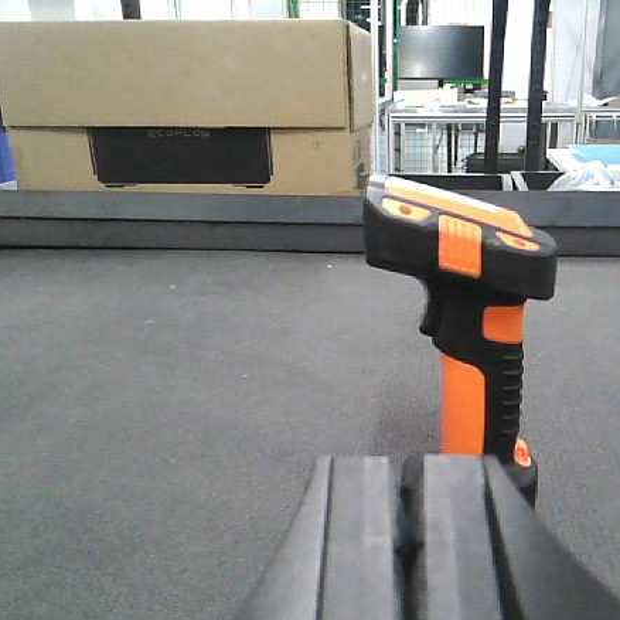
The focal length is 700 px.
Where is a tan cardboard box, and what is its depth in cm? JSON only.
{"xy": [258, 106], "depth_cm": 93.2}
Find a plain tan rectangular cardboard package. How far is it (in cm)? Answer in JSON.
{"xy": [314, 162], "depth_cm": 96.2}
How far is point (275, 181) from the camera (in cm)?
97.3
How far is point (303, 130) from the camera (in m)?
0.948
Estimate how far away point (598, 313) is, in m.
0.714
